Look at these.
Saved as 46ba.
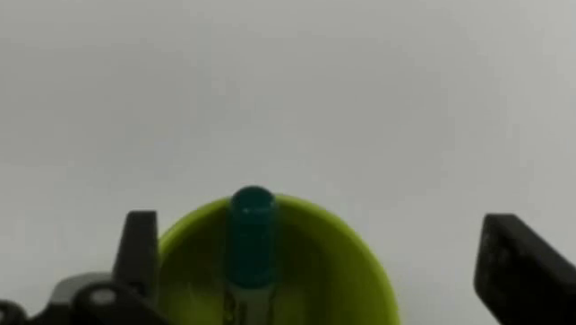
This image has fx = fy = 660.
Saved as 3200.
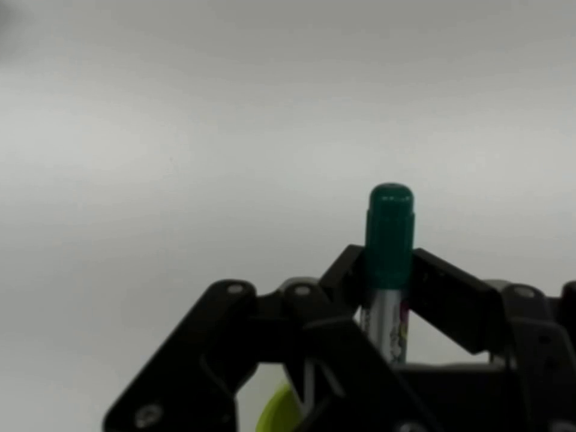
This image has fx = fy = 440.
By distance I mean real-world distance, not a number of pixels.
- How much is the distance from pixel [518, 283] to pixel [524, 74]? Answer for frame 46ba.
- approximately 0.22 metres
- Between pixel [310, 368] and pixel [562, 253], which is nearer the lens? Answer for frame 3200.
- pixel [310, 368]
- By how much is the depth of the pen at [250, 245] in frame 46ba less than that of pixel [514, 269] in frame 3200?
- 0.08 metres
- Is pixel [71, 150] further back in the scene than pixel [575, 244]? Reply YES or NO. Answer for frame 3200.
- YES
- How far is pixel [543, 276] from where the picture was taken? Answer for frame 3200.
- approximately 0.28 metres
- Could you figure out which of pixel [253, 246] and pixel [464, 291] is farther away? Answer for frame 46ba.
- pixel [464, 291]
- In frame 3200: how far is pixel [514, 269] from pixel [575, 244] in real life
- approximately 0.04 metres
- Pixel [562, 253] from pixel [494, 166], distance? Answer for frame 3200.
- approximately 0.07 metres
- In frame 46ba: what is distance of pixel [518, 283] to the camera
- approximately 0.15 metres
